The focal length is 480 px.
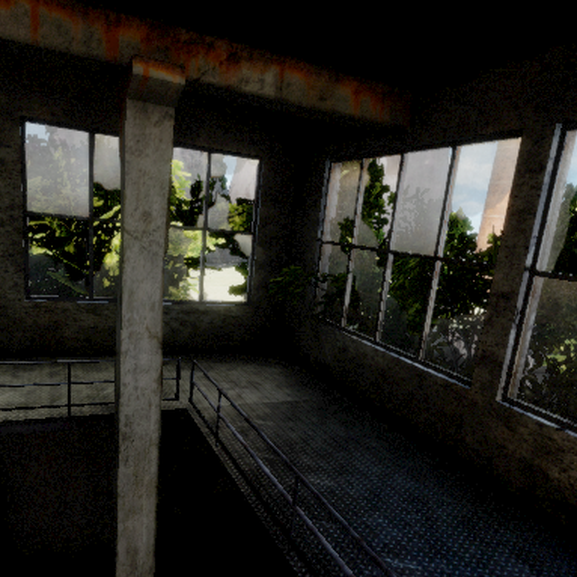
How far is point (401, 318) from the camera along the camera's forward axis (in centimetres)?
890

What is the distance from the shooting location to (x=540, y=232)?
15.3 feet

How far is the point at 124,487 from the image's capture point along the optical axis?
5415 millimetres

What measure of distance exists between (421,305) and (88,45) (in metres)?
7.29

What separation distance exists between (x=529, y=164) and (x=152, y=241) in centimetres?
379

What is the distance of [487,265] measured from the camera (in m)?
5.18

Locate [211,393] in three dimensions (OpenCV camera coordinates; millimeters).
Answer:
(-1101, 1534, 6759)

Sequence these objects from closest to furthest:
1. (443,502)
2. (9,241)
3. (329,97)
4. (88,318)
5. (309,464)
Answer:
(443,502), (309,464), (329,97), (9,241), (88,318)

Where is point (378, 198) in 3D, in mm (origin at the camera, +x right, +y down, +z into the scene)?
(3666, -3546, 20227)

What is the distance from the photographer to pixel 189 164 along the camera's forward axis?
2855 inches

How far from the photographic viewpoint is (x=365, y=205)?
67.0 ft

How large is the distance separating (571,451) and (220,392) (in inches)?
131

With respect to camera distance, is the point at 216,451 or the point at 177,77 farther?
the point at 216,451

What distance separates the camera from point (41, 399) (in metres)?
5.91

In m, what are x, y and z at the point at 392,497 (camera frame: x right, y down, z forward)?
(1.00, 2.03, 4.45)

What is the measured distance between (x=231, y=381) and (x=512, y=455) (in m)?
4.16

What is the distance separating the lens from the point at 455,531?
4.01 meters

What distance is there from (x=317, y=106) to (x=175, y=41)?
1.65m

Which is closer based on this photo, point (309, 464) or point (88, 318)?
point (309, 464)

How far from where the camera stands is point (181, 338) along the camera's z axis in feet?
28.1

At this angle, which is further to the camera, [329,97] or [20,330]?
[20,330]

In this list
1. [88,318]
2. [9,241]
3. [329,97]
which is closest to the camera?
[329,97]

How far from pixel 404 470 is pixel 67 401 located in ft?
13.8
